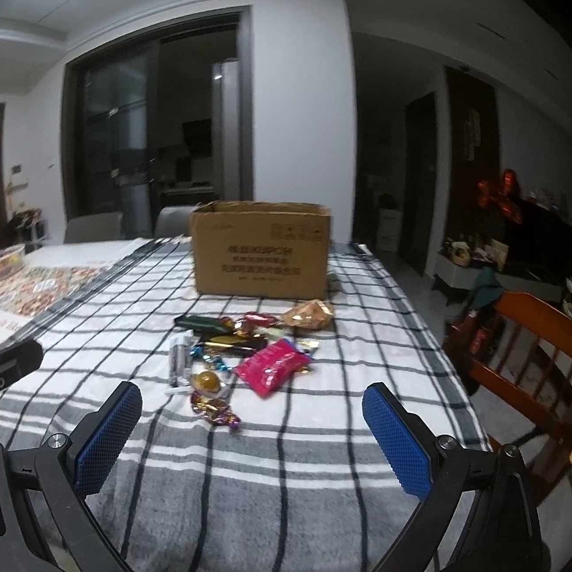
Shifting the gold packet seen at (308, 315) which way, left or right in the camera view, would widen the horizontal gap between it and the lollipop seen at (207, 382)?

Right

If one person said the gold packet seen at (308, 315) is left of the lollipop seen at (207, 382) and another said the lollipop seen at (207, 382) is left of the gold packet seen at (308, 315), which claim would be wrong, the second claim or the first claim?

The first claim

